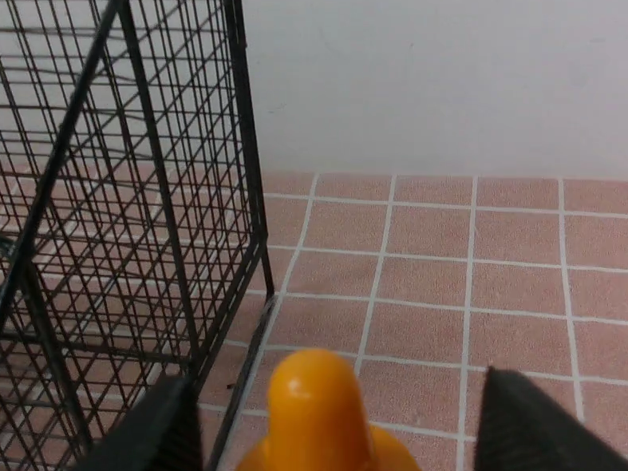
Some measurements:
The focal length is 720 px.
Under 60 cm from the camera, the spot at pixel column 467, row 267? yes
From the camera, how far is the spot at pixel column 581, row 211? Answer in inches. 16.8 in
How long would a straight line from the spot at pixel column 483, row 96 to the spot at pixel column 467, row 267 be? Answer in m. 0.102 m
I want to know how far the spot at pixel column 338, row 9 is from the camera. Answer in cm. 40.4 cm
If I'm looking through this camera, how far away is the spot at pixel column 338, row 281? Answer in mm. 389 mm
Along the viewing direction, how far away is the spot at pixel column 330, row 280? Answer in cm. 39.0 cm
